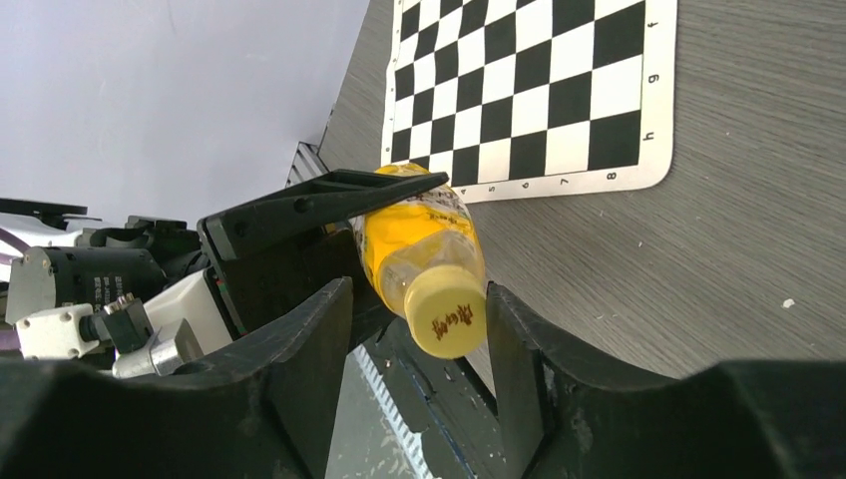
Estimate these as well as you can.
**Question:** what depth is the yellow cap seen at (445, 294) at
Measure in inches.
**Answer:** 5.9

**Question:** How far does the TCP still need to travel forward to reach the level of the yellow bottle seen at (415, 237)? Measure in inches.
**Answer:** 1.7

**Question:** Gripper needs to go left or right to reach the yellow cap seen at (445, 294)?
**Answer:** right

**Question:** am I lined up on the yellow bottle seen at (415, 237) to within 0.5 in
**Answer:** No

